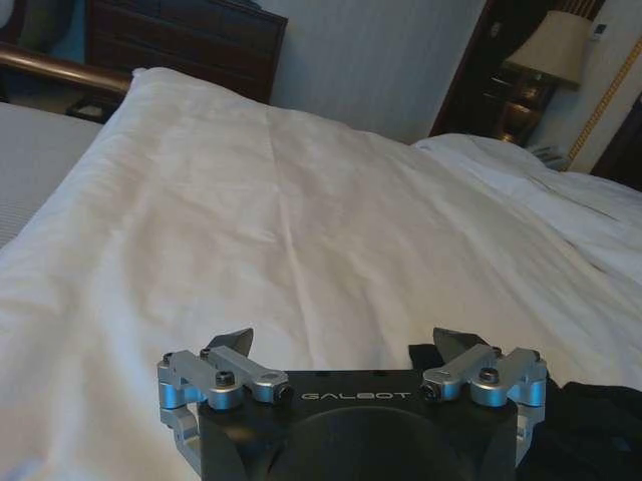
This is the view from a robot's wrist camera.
Of point column 320, row 297 and point column 14, row 333, nearest the camera position is point column 14, row 333.
In this image, the depth of the black cloth at column 592, row 426 is roughly 30.7 centimeters.
The photo places point column 500, row 22 at a depth of 307.3 centimeters.
The Euclidean distance from the black cloth at column 592, row 426 to point column 216, row 82 measures 277.3 centimeters.
